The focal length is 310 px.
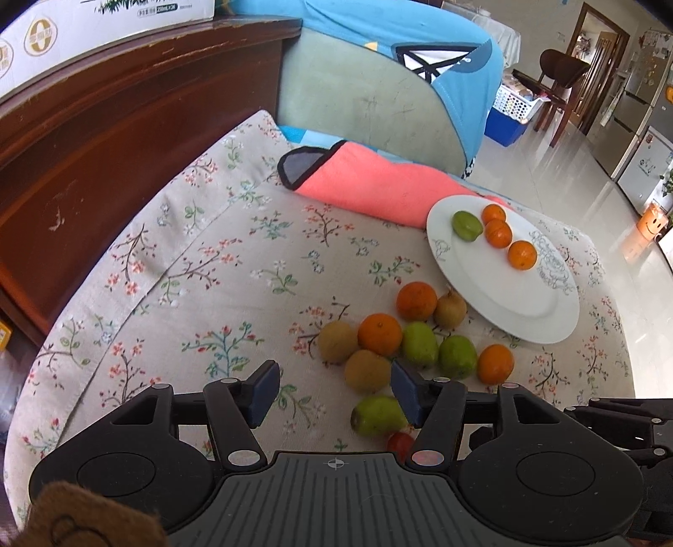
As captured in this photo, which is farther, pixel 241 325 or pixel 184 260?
pixel 184 260

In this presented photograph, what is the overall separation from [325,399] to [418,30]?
0.442 metres

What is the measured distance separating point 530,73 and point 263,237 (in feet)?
11.682

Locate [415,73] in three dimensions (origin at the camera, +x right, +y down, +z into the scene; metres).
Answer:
(0.108, -0.298, 0.347)

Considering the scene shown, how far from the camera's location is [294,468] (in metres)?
0.056

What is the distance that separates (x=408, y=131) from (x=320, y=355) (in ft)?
1.202

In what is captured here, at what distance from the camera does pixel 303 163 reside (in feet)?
1.172

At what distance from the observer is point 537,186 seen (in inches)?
50.00

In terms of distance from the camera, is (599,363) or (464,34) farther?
(464,34)

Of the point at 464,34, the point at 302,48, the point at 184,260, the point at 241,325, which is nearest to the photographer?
the point at 241,325

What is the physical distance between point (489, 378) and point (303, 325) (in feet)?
0.481

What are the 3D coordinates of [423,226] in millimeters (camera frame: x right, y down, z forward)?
(92, -69, 323)

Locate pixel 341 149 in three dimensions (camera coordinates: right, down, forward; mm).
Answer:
(5, -160, 331)

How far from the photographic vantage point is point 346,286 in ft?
0.849

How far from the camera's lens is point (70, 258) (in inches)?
7.06

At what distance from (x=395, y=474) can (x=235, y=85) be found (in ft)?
1.281

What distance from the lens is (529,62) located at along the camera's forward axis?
2.244 metres

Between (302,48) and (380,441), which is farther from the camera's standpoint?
(302,48)

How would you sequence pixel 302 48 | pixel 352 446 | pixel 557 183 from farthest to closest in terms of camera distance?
pixel 557 183 > pixel 302 48 > pixel 352 446

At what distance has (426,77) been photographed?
34.3 centimetres

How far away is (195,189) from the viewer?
10.78 inches

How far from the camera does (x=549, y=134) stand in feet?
6.637

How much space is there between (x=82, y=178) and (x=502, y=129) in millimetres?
1889
